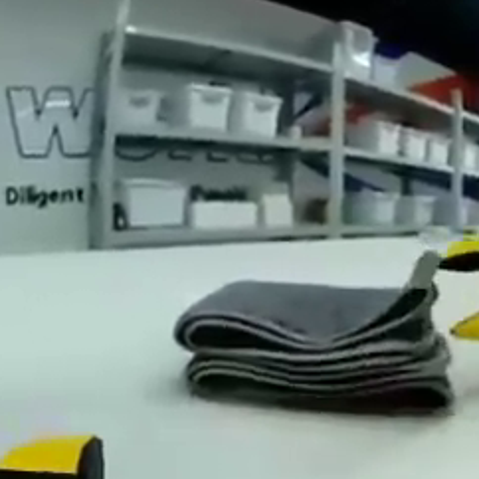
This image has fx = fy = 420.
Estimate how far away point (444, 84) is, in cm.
456.9
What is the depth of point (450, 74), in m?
4.712
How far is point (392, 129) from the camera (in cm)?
326.6
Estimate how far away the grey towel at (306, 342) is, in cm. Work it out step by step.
Actual span ≈ 16.6 cm
Opposite edges: (192, 354), (436, 329)
Span in pixels = √((436 - 192)² + (354 - 329)²) = 245 px
Depth = focal length × actual span / span in pixels = 420 × 16.6 / 245 = 28.5 cm
